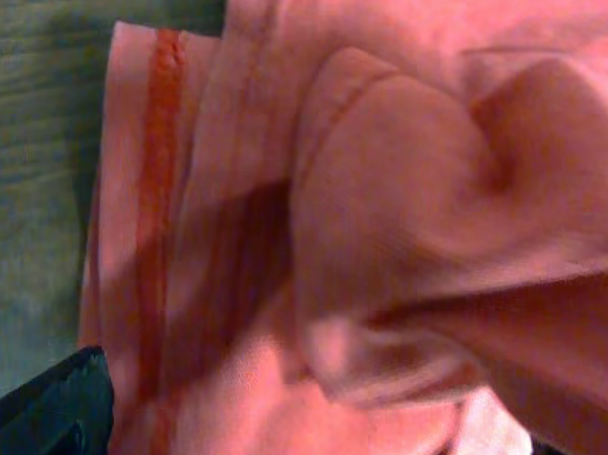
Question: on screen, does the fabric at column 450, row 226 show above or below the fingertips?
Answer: Above

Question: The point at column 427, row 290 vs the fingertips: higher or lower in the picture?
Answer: Higher

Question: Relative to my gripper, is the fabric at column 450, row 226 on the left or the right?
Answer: Right

